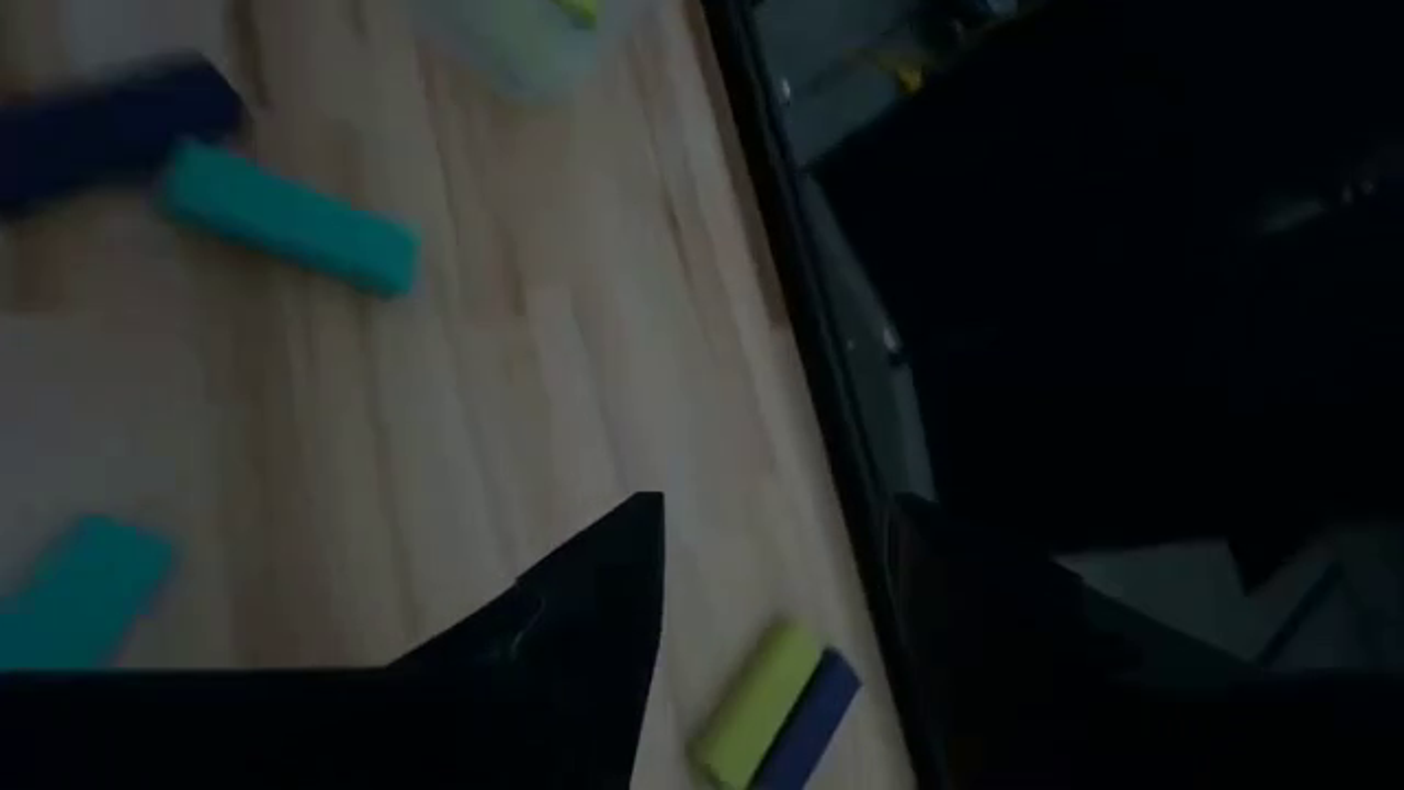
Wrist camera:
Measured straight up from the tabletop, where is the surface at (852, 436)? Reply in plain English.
Its height is 0.016m.
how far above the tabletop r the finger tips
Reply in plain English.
The drop is 0.181m.
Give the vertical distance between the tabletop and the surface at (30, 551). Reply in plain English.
It's 0.000m up.
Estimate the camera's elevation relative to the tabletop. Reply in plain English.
It's 0.263m up.
